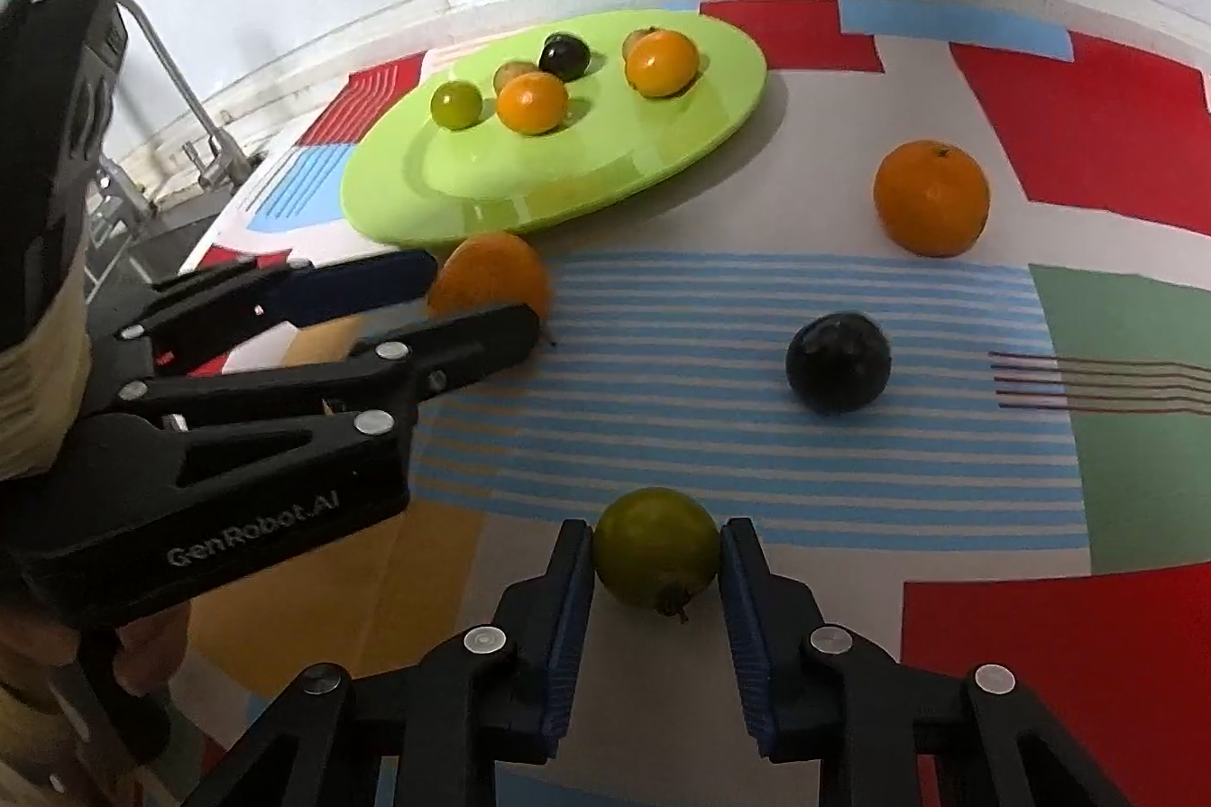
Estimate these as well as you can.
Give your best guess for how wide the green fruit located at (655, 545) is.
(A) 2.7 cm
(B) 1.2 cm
(A)
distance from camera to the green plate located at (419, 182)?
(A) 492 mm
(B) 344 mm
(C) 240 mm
(C)
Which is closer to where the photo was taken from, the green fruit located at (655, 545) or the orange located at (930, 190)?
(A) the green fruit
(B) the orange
(A)
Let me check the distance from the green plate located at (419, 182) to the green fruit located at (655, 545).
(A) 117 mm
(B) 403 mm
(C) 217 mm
(C)
